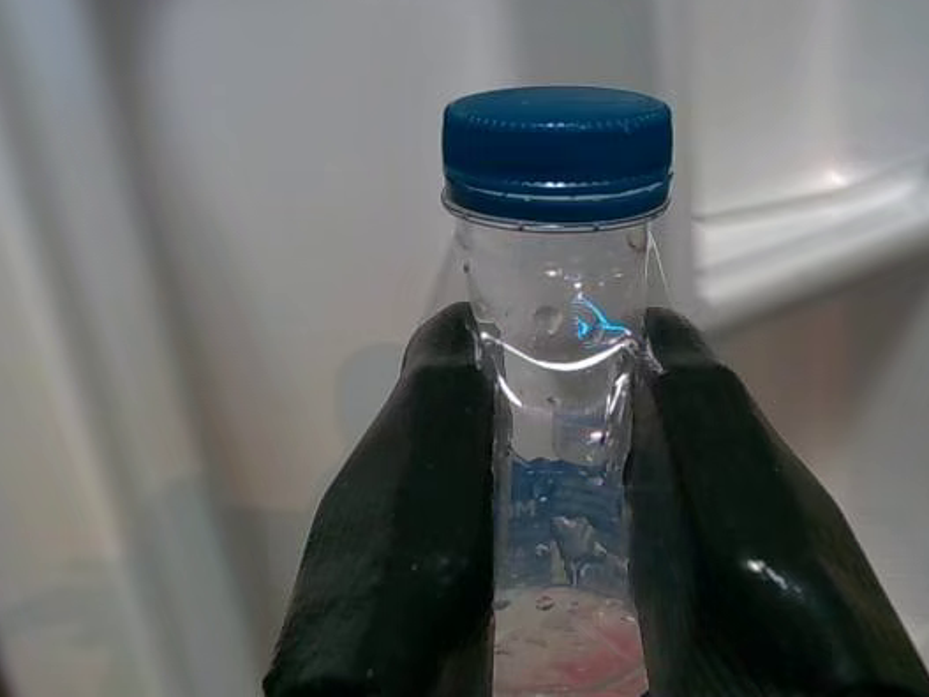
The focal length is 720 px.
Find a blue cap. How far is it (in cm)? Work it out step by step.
Location: (559, 150)
Edge pixels: (443, 157), (672, 157)
Size in pixels = 672 - 443 = 229 px
True size ~ 2.6 cm
Distance = focal length * true size / size in pixels = 720 * 2.6 / 229 = 8.2 cm
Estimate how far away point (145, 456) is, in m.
0.168
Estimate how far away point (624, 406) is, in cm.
8.4
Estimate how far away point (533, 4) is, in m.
0.198
